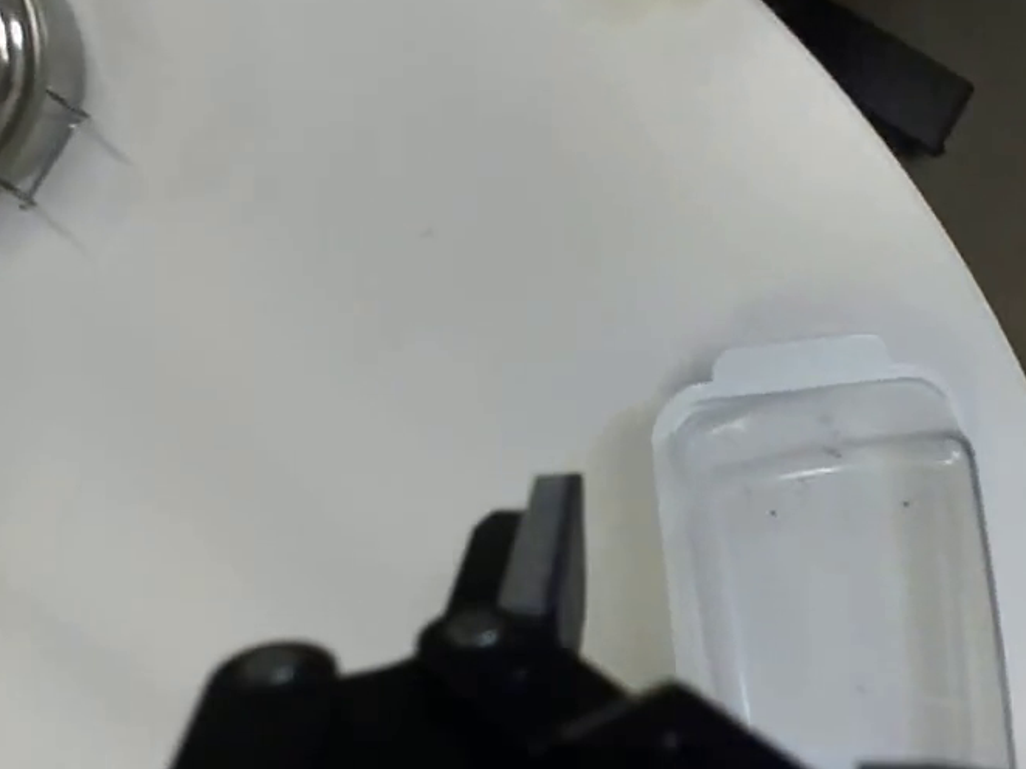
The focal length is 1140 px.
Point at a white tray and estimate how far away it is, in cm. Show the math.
Position in the image: (840, 575)
Endpoints: (667, 584), (986, 546)
Size in the image = sqrt((986 - 667)^2 + (584 - 546)^2) = 321 px
Actual size: about 11.0 cm
Distance = focal length * actual size / size in the image = 1140 * 11.0 / 321 = 39.1 cm
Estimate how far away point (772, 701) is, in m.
0.399
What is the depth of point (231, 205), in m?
0.375
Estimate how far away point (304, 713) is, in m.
0.101
